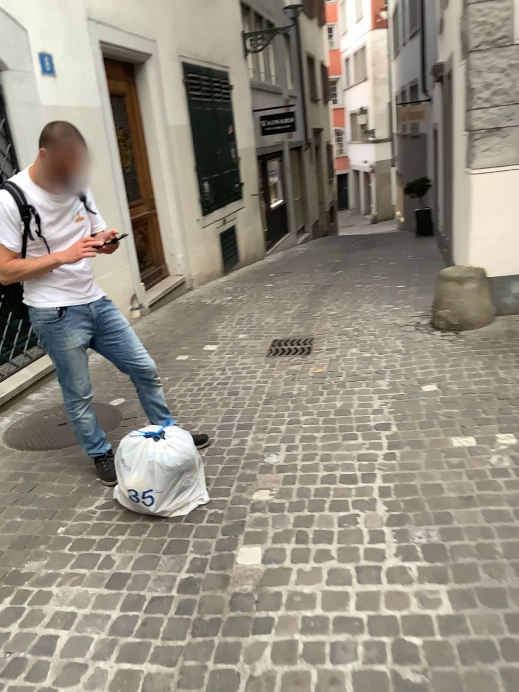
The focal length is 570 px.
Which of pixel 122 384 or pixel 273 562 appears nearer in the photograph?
pixel 273 562

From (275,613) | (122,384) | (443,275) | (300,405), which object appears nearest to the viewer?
(275,613)

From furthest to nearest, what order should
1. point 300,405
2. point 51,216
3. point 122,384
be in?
point 122,384
point 300,405
point 51,216

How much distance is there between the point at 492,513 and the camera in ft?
7.52

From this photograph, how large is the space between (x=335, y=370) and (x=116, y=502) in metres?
1.94

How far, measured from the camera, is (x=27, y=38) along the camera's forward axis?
174 inches

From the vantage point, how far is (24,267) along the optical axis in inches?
97.8

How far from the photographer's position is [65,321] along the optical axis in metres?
2.62

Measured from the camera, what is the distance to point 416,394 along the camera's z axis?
350 centimetres

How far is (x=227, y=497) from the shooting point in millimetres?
2688

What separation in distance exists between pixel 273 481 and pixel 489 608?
1.16 meters

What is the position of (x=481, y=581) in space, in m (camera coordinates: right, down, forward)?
(0.75, 0.81, 1.96)

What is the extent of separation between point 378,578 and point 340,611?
20cm

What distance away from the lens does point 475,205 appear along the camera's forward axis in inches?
177

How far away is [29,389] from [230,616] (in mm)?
2880

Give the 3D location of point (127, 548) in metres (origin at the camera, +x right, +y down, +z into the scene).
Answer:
(-0.56, 0.85, 2.39)

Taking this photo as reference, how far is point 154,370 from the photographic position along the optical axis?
9.76 ft

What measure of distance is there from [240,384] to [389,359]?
43.0 inches

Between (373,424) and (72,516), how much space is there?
163cm

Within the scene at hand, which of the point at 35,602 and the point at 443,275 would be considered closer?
the point at 35,602

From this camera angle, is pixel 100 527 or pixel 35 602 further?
pixel 100 527

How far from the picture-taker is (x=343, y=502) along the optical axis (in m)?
2.52

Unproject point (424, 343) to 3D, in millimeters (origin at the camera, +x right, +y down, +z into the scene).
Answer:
(1252, -5, 4387)
